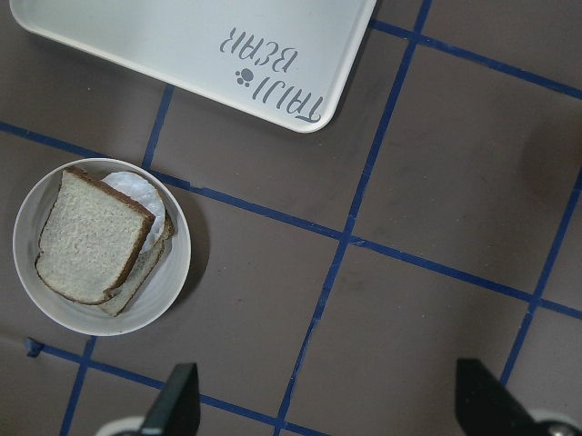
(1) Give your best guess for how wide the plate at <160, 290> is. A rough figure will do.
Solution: around 20 cm
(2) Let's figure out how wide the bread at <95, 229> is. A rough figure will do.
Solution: around 11 cm
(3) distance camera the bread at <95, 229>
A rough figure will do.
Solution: around 45 cm
